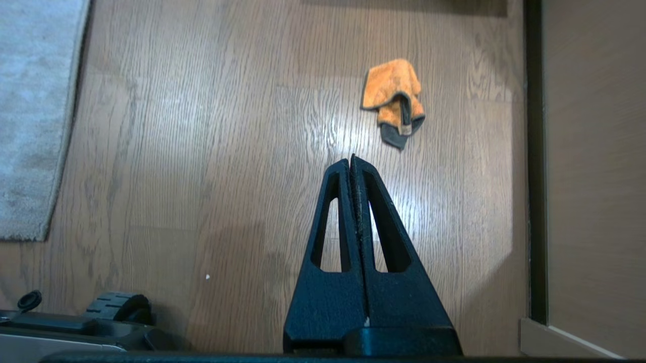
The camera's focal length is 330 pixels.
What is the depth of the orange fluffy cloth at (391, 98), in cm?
67.3
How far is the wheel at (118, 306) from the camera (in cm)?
51.7
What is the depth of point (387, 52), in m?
0.67
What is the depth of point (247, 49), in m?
0.67
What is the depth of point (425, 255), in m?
0.61
